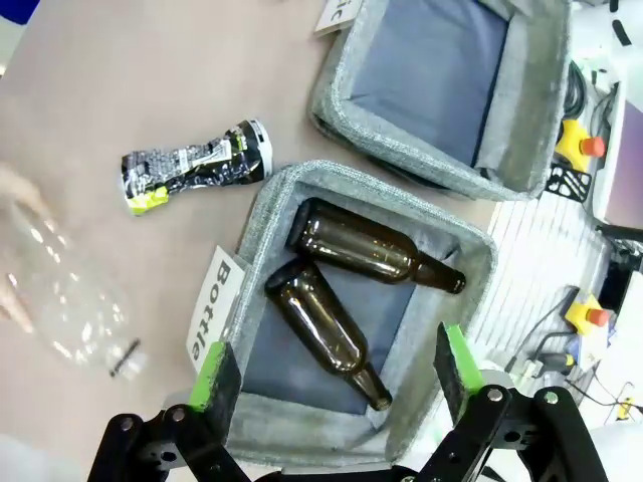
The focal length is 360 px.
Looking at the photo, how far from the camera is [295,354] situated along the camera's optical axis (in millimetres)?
371

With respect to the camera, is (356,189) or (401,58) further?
(401,58)

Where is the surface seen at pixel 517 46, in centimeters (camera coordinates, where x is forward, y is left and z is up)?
(35.5, -24.1, 24.5)

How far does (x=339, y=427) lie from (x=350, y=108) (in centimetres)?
34.0

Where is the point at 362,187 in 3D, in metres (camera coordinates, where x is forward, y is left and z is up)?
(0.278, -0.031, 0.046)

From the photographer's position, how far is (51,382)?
12.00 inches

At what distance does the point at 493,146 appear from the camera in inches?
14.61

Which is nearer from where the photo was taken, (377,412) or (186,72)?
(186,72)

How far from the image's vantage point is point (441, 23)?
1.138ft

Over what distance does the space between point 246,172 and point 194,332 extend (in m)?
0.159

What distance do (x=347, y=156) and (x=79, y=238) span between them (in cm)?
27.5

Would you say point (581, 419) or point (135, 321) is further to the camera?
point (135, 321)

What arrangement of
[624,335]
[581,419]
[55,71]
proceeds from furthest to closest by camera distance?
[624,335]
[55,71]
[581,419]

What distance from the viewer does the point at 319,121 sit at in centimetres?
33.0

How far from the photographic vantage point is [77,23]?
25.3 centimetres

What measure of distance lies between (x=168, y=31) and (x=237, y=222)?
0.658 feet

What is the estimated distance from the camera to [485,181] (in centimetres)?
30.2

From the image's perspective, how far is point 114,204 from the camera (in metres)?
0.300

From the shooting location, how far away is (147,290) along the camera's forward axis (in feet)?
1.057

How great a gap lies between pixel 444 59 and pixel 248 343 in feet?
1.224

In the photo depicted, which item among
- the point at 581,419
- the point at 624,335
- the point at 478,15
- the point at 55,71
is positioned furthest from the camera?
the point at 624,335

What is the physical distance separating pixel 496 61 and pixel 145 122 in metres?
0.403

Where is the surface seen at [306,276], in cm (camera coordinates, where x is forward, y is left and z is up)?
(30.9, 1.3, -2.6)
